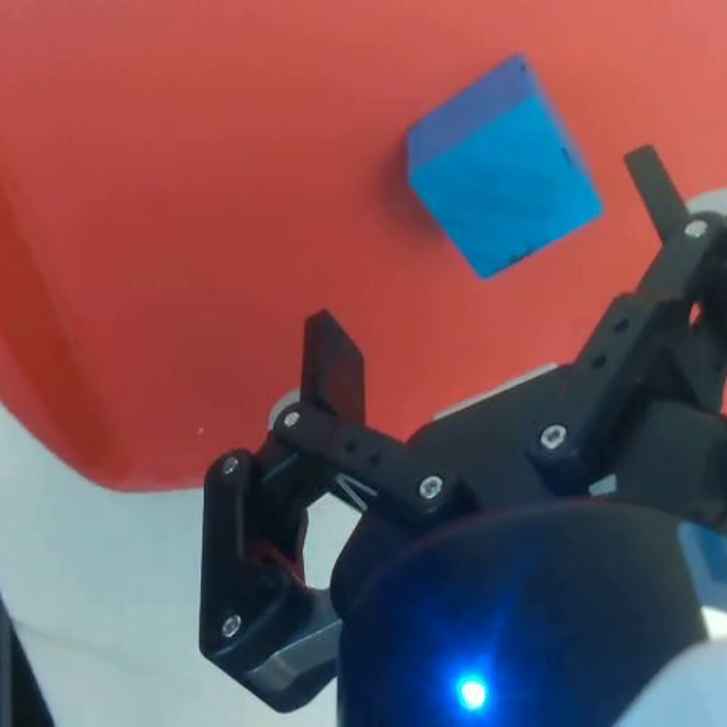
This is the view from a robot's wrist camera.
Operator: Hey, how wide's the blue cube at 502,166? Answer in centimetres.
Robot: 5 centimetres
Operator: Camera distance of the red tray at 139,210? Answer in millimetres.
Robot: 374 millimetres
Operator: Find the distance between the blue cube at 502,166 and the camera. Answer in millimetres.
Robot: 304 millimetres
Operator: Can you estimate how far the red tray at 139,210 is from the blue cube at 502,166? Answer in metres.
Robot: 0.15 metres
